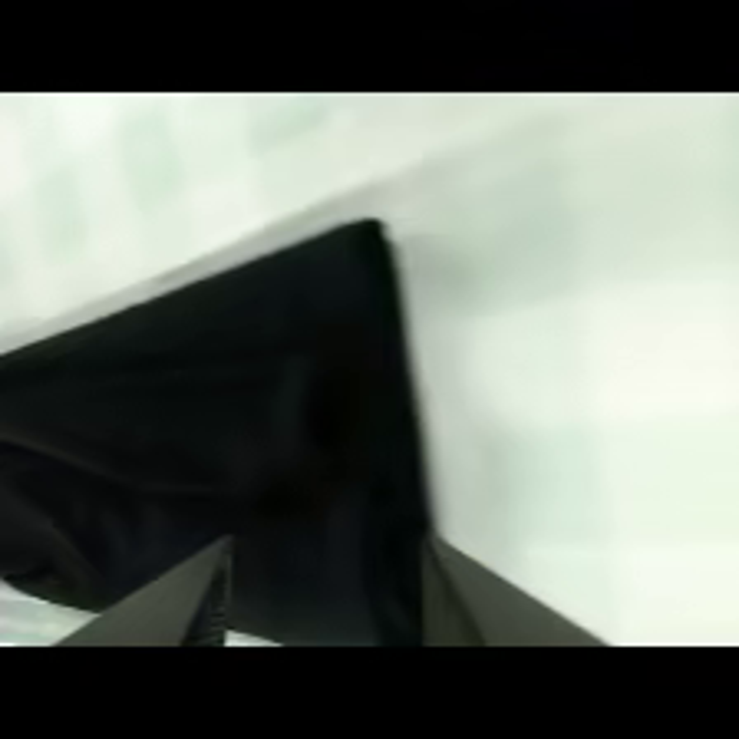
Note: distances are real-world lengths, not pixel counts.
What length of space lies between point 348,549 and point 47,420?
0.647ft

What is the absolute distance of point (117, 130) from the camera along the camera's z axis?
13.30 inches

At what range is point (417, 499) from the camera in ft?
0.934

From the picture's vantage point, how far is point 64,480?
0.418 metres

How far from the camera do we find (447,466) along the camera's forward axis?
27.4 centimetres

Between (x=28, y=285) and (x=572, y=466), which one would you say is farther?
(x=28, y=285)

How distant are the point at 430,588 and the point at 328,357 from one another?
12.4 centimetres

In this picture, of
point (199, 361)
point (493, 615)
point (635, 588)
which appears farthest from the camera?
point (199, 361)

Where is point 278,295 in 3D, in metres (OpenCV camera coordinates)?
(-0.016, -0.045, 0.296)

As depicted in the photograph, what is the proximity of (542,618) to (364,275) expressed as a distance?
0.518 feet

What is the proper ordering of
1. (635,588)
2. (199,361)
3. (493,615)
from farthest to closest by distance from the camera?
(199,361) → (635,588) → (493,615)

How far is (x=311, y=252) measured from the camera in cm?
28.3

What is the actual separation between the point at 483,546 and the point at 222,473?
0.124 m

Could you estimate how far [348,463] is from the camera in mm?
296

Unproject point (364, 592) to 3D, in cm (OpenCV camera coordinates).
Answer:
(1.8, 7.4, 30.7)

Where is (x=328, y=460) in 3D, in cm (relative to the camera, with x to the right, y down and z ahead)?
(0.3, 2.0, 30.1)

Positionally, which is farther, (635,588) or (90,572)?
(90,572)

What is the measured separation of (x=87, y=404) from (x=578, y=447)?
24.8cm

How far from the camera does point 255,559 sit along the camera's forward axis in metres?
0.341

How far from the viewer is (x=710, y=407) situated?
210 millimetres

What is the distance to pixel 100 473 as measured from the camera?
1.295 ft

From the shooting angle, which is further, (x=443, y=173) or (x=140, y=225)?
(x=140, y=225)

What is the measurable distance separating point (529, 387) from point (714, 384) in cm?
5.5
